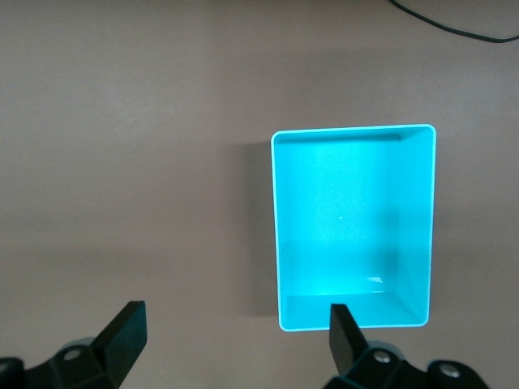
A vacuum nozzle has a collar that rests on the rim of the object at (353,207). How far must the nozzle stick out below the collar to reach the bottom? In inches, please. 4
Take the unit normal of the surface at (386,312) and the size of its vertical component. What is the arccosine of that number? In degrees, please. 87
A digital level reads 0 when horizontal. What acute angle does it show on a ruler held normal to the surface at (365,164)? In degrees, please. 90
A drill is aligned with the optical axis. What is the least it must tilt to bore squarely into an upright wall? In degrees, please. 81
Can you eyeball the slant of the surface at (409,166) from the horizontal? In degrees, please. 86
